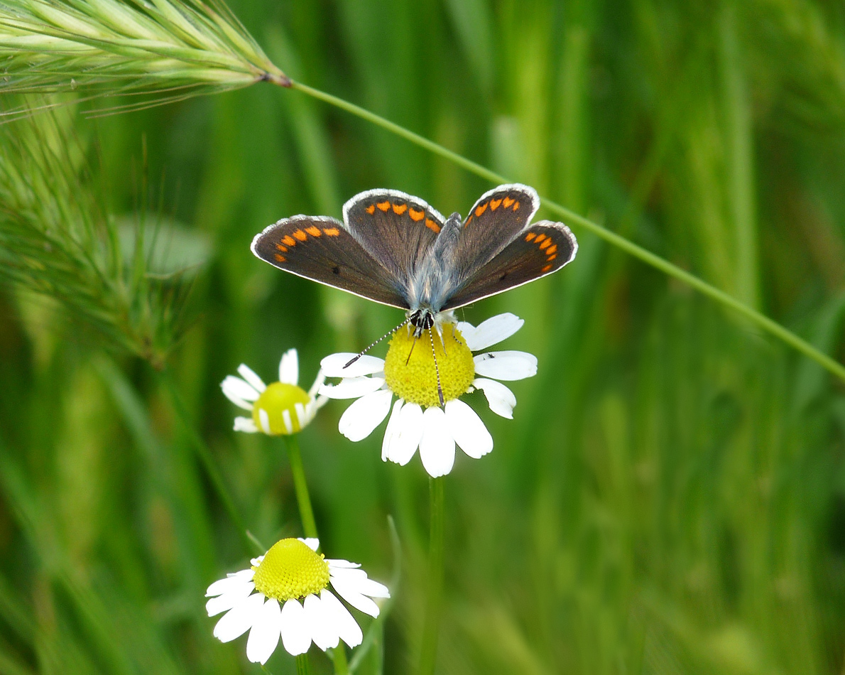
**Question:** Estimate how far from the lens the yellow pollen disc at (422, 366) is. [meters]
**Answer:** 0.096 meters

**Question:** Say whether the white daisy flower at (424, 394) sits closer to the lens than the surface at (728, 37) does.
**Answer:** yes

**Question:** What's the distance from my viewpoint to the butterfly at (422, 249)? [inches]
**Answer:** 4.4 inches

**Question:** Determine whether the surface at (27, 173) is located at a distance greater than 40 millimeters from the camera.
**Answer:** yes

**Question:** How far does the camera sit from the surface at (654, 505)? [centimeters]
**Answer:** 10.7 centimeters

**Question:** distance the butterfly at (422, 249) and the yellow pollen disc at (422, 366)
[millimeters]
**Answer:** 19 millimeters

